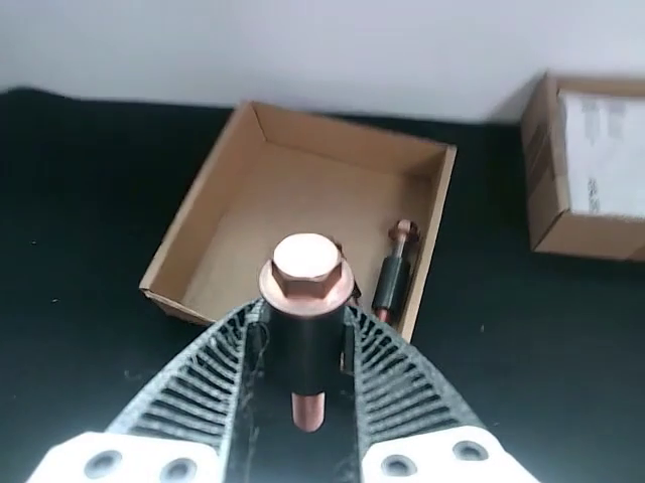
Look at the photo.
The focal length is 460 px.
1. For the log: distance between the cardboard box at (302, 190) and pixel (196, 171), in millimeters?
The segment joining the cardboard box at (302, 190) and pixel (196, 171) has a length of 89 millimeters.
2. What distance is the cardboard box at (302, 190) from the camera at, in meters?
Looking through the camera, the cardboard box at (302, 190) is about 0.349 meters away.
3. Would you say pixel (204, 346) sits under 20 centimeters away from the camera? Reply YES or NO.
YES
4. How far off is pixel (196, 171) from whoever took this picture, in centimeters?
Measured from the camera, pixel (196, 171) is 36.6 centimeters away.
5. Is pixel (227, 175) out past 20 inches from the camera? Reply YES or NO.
NO
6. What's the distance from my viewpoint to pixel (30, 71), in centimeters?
Pixel (30, 71) sits 38.2 centimeters from the camera.
